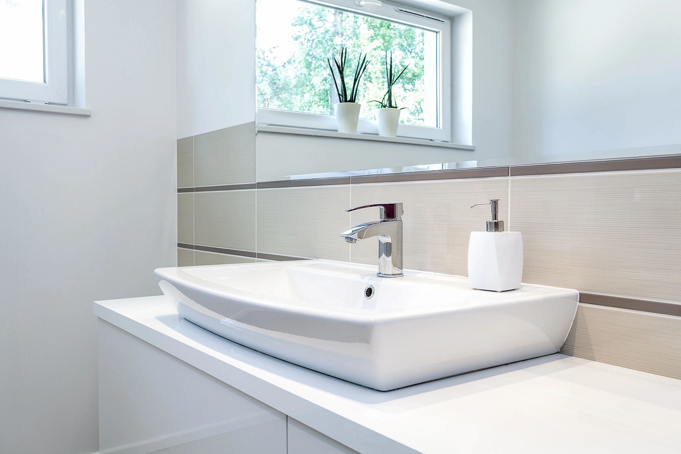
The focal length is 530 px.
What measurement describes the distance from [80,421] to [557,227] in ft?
5.67

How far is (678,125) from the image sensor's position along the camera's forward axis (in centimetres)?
68

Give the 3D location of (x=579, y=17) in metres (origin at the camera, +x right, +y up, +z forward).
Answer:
(0.37, 0.32, 0.82)

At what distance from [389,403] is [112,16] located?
1.84 m

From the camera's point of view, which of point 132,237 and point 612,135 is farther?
point 132,237

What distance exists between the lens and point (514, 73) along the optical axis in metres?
0.91

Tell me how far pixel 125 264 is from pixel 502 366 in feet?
5.18

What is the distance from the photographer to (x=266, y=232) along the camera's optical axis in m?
1.55

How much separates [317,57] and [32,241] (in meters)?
1.12

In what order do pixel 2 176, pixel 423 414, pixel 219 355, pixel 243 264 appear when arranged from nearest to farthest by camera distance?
pixel 423 414
pixel 219 355
pixel 243 264
pixel 2 176

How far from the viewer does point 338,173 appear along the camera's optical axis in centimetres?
129

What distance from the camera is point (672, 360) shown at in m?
0.68

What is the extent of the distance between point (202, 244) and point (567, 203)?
4.51 ft

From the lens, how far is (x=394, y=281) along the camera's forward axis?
936 millimetres

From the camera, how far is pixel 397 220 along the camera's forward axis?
3.34 ft

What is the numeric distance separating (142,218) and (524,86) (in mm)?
1512

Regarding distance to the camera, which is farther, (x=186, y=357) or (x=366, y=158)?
(x=366, y=158)

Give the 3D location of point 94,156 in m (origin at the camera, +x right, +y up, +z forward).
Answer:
(-0.86, 0.25, 1.85)

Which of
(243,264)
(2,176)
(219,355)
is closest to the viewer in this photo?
(219,355)

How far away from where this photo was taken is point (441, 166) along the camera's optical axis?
1009 mm

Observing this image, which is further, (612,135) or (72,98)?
(72,98)

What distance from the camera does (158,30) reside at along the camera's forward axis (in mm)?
1997

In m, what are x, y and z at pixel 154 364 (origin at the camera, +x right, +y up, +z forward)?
(-0.33, -0.24, 0.93)
